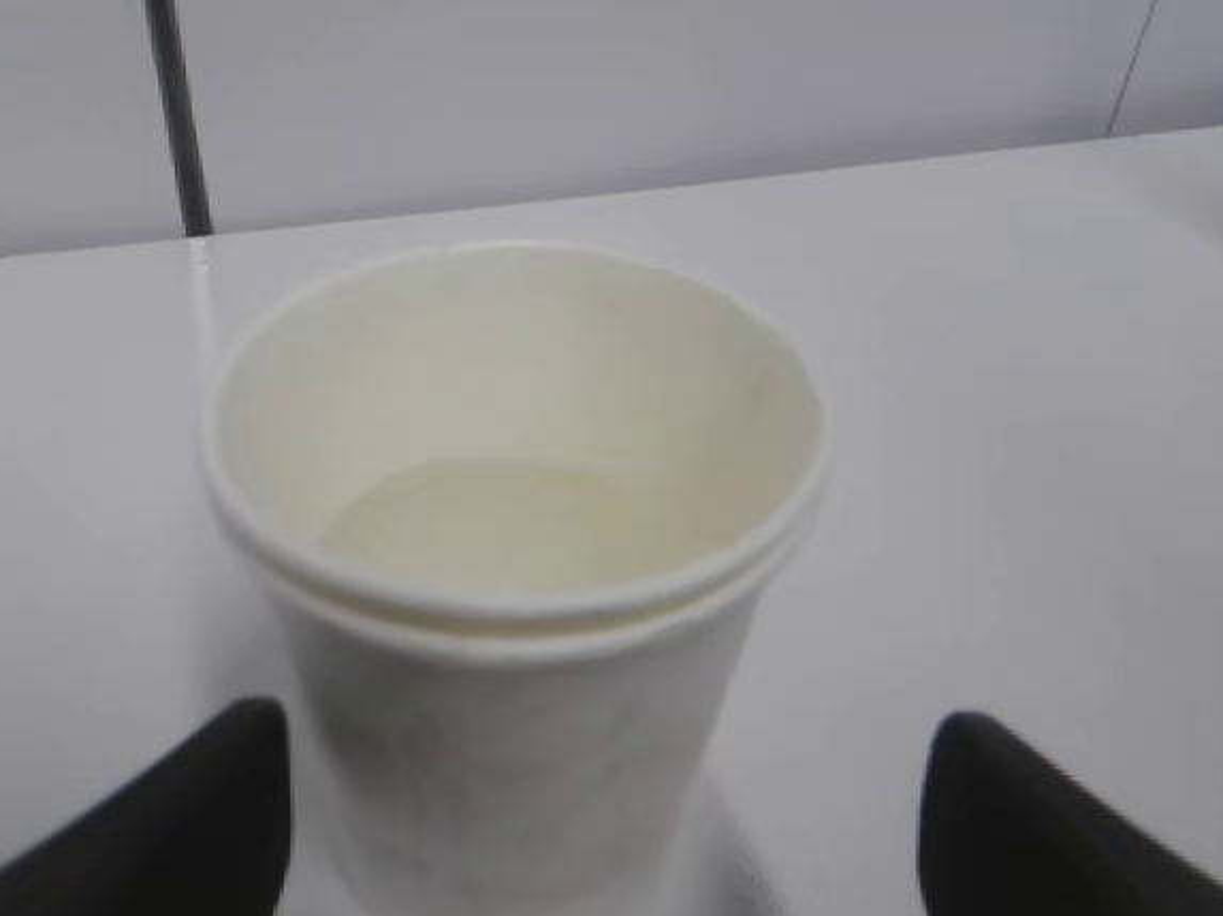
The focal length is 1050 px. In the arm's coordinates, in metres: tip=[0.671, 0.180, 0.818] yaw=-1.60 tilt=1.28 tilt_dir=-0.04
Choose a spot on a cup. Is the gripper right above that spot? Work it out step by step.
Cup: at (517, 620)
Spot straight below the gripper: (607, 855)
Error right in the image ≈ -0.011 m
Error up in the image ≈ -0.013 m, after correcting for the viewing angle (in raw pixels, the point is above the landing spot)
Image right, in the arm's axes = (cos(yaw), sin(yaw)) = (cos(-1.60), sin(-1.60)) = (-0.029, -1.000)
Image up, in the arm's axes = (-sin(yaw), cos(yaw)) = (1.000, -0.029)
Move = error right * image right + error up * image up = -0.011 * (-0.029, -1.000) + (-0.013) * (1.000, -0.029) = (-0.013, 0.011) m
Goal = tip + move = (0.671, 0.180) + (-0.013, 0.011) = (0.658, 0.191) m
Distance to move = sqrt((-0.013)^2 + 0.011^2) = 0.017 m
Lined up (within 0.02 m)? 0.017 < 0.02, so yes
